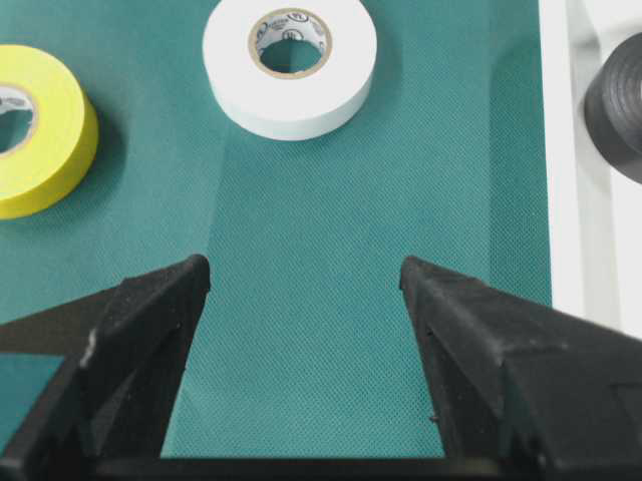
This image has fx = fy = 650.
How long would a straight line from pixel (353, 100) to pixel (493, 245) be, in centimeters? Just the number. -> 8.6
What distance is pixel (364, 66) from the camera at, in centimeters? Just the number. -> 28.1
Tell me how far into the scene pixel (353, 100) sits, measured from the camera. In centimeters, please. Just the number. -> 28.1
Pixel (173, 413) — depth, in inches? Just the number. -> 10.0
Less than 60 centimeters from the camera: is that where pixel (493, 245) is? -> Yes
